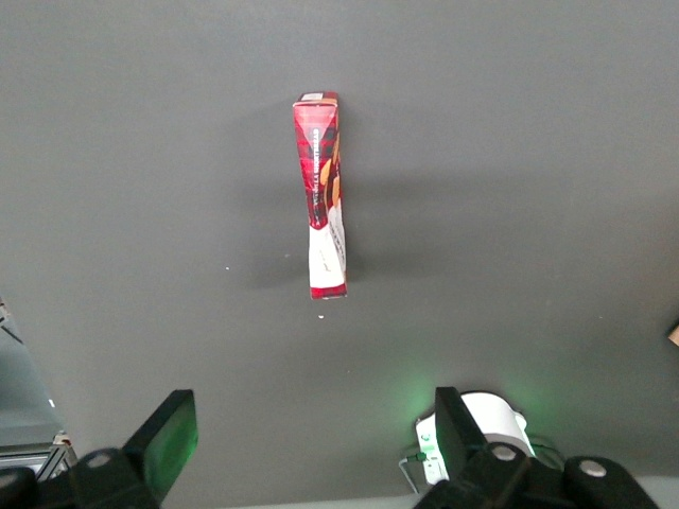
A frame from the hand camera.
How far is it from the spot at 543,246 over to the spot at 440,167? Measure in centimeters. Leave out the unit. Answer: 19.4
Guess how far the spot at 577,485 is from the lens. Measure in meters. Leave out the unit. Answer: 0.090
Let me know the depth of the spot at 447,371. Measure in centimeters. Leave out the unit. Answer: 66.4
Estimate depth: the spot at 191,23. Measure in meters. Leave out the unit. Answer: 0.432
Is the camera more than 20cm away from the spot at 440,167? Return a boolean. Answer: True
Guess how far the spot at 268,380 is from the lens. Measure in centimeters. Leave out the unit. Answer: 65.2
